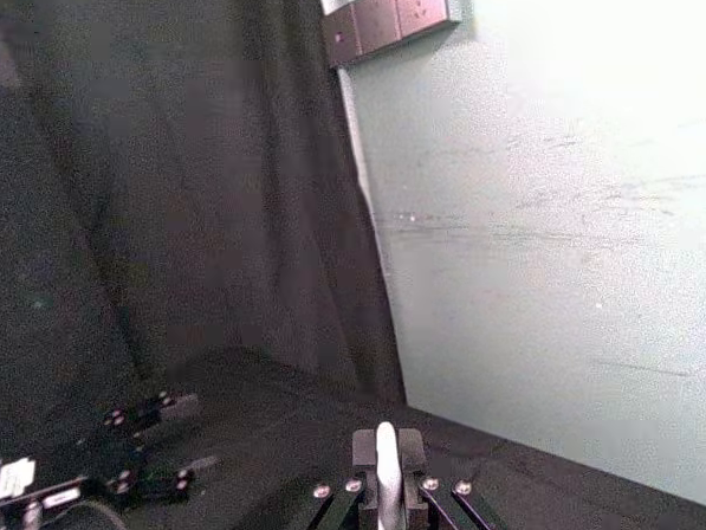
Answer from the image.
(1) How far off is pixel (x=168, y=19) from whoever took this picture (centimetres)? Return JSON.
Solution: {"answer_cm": 76.3}
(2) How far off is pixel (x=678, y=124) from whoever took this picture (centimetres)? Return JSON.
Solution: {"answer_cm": 55.2}
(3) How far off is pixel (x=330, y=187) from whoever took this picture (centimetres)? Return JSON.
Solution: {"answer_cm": 90.5}
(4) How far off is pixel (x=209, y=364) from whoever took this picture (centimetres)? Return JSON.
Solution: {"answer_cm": 84.2}
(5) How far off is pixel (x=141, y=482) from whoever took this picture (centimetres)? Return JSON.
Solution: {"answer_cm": 35.8}
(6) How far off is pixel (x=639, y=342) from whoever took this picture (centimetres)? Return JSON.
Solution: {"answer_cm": 65.5}
